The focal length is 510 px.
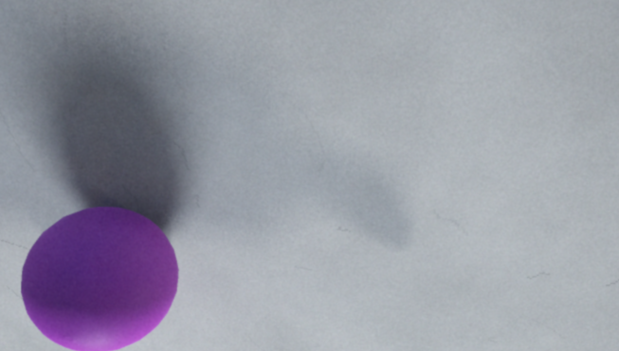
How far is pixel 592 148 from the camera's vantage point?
122 millimetres

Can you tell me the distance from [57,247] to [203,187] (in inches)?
1.55

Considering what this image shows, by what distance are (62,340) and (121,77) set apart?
0.067 m

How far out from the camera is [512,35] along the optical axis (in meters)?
0.108

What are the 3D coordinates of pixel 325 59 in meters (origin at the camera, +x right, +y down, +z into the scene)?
(0.004, -0.026, 0.118)

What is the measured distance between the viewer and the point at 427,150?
129mm

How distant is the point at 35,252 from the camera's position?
132 mm

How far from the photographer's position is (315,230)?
0.151m

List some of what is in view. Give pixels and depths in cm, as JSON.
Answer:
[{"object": "ball", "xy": [100, 279], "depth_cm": 12.7}]

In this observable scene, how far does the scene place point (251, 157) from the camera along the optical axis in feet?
0.452

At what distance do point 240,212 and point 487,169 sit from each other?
70mm

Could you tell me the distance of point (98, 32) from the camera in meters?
0.122

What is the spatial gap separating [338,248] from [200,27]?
7.4 cm

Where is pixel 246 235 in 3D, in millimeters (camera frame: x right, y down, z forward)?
(-19, 18, 156)

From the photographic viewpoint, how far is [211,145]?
13.7cm
